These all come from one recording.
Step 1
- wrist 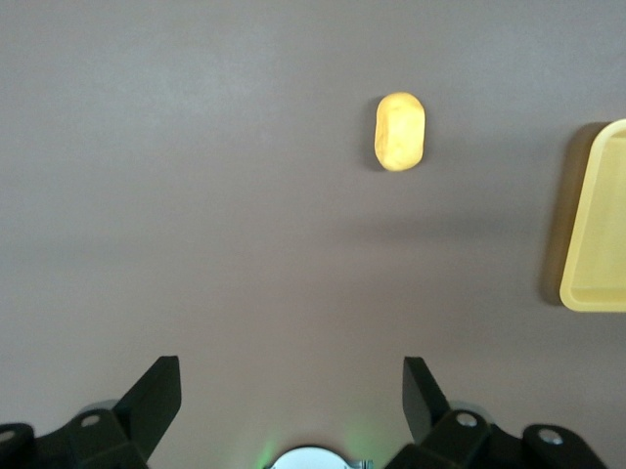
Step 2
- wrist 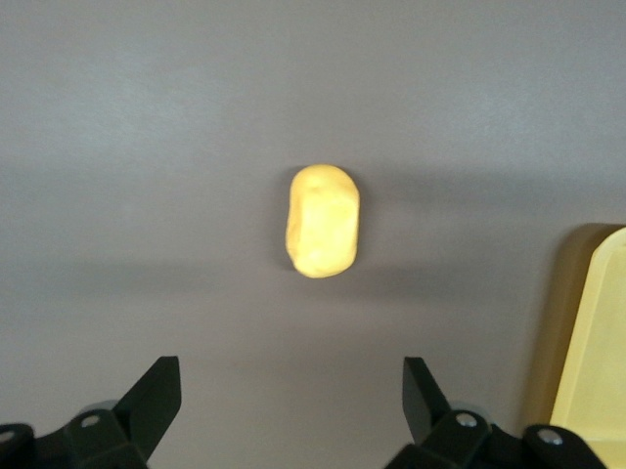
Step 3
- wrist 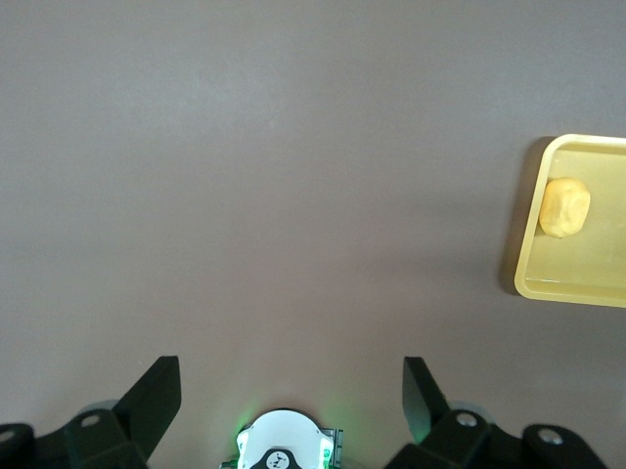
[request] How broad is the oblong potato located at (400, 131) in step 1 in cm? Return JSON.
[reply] {"estimate_cm": 5.9}
